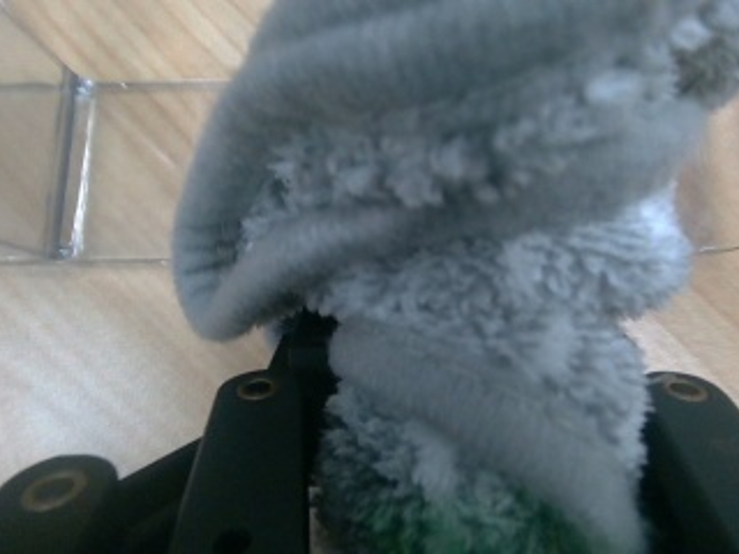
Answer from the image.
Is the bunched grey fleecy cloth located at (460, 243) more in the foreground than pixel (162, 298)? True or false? True.
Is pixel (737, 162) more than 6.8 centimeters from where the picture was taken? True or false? True.
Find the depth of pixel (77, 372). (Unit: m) 0.118 meters.
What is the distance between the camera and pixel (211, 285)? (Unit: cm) 8.6 centimeters.
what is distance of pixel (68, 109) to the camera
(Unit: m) 0.131 meters.
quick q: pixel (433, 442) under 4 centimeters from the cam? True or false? False.
